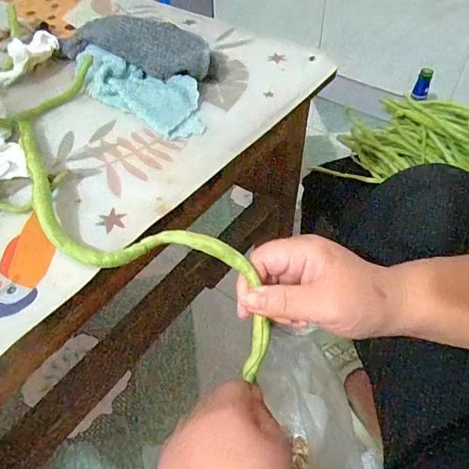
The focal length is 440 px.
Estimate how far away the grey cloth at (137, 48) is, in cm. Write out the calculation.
Edge pixels: (59, 40), (209, 72)
Physical size ~ 14.8 cm
Apparent size = sqrt((209 - 59)**2 + (72 - 40)**2) = 153 px
Distance = focal length * physical size / apparent size = 440 * 14.8 / 153 = 42.6 cm
